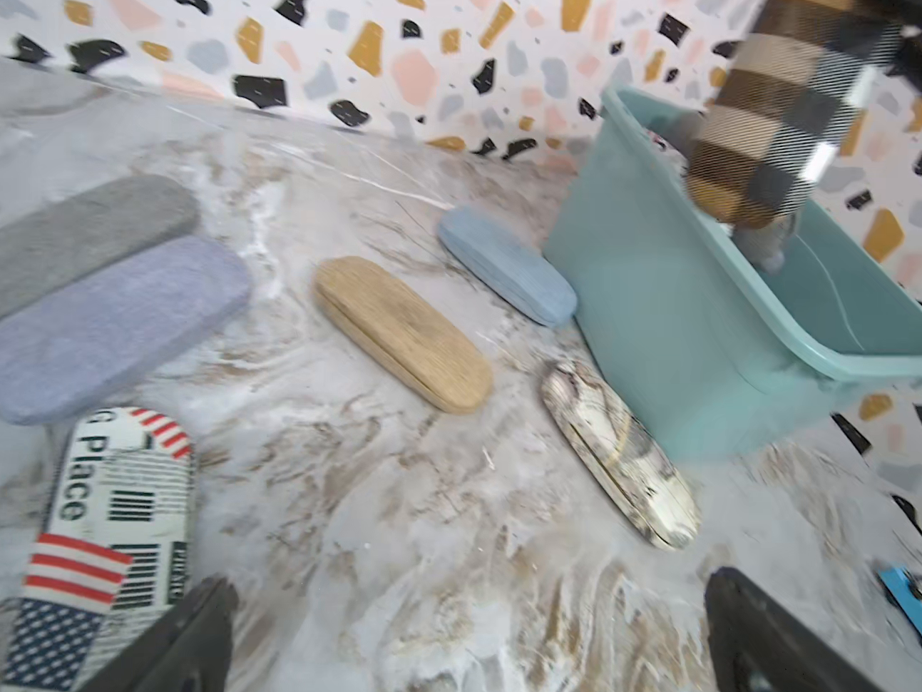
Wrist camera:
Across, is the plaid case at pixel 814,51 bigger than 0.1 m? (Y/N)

N

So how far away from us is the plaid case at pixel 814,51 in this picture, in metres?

0.214 m

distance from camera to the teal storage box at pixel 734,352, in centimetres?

33.4 cm

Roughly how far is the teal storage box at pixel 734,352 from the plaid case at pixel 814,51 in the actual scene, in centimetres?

18.1 cm

